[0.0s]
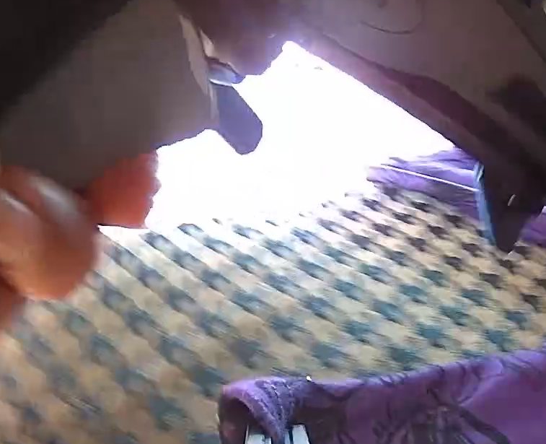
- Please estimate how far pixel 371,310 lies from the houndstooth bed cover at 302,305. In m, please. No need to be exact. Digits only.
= 0.03
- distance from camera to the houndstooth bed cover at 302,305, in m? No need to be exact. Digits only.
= 0.24
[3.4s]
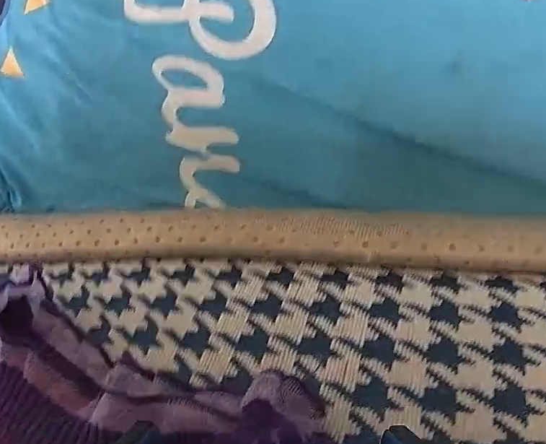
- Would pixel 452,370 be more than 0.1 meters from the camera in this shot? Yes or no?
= yes
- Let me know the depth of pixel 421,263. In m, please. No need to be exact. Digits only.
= 0.24
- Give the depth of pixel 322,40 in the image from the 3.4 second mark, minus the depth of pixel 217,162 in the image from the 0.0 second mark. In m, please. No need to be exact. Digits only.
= -0.11
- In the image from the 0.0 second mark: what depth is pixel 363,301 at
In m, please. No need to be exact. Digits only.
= 0.24
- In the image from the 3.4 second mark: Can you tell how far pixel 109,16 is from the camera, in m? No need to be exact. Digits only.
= 0.28
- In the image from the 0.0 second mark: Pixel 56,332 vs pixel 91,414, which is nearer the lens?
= pixel 91,414
